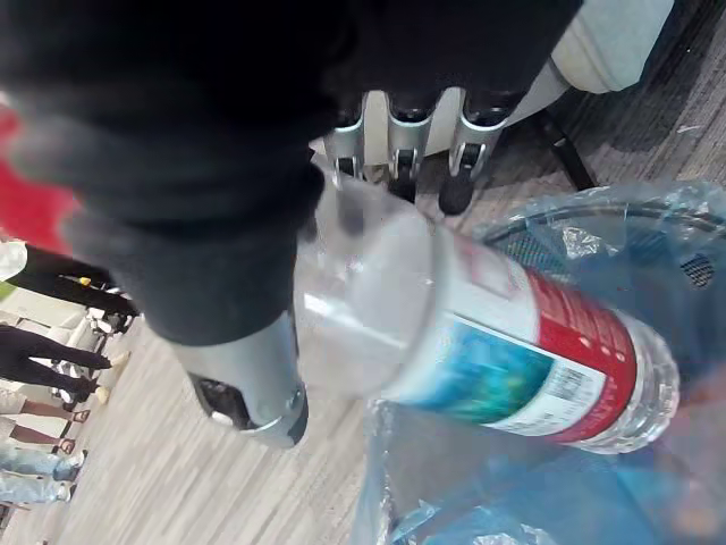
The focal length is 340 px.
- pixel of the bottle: [509, 341]
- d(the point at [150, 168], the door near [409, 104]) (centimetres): door not found
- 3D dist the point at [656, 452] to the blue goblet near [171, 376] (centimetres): no blue goblet visible
